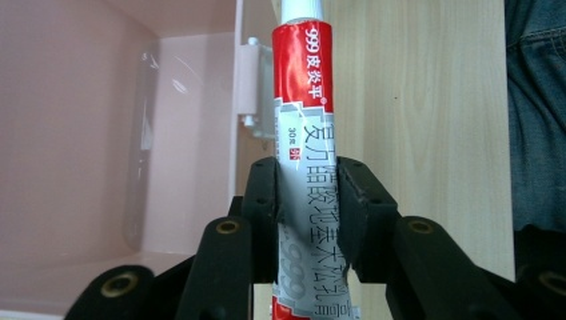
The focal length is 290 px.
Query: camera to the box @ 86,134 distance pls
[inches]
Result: 9.2 in
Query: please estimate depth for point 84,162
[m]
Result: 0.233 m
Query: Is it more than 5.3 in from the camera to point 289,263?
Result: no
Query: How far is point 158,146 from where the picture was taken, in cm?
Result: 27.0 cm
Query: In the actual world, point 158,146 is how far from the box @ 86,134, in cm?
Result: 5.7 cm
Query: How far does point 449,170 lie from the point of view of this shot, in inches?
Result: 9.0 in
